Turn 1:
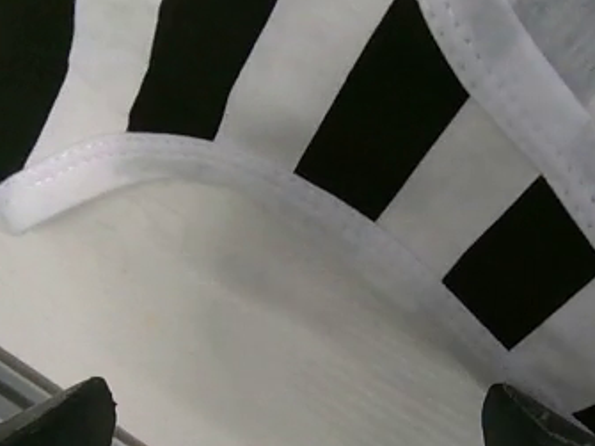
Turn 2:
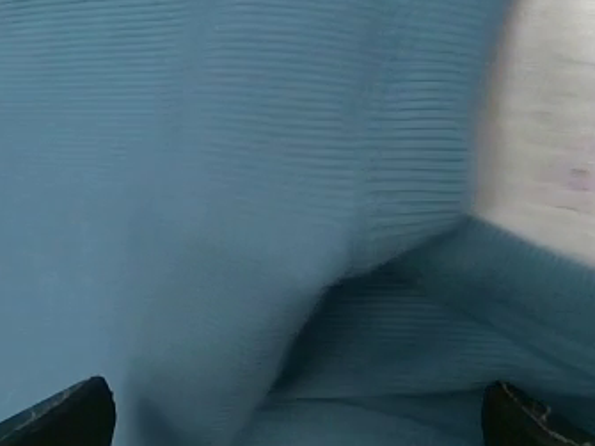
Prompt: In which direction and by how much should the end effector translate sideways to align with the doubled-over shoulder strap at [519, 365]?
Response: Right: 4.6 cm

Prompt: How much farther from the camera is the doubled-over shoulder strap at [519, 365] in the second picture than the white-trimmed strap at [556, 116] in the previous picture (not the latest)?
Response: 2.3 cm

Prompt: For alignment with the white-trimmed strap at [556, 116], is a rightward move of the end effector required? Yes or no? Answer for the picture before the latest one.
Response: Yes

